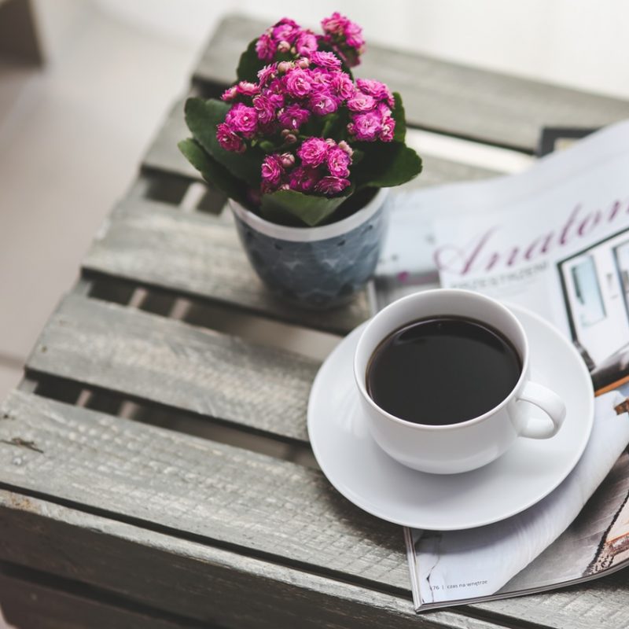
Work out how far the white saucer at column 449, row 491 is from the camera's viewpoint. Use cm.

Somewhere near 73.8 cm.

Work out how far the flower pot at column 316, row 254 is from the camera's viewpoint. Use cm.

Somewhere near 77.7 cm.

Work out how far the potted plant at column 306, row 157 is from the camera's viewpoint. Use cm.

Somewhere near 71.9 cm.

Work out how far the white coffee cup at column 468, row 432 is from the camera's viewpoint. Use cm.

Somewhere near 70.0 cm.

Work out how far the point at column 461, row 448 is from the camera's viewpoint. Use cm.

Somewhere near 70.9 cm.

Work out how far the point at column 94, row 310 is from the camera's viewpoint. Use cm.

Somewhere near 83.3 cm.

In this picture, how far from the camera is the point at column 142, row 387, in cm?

80.2 cm or so.

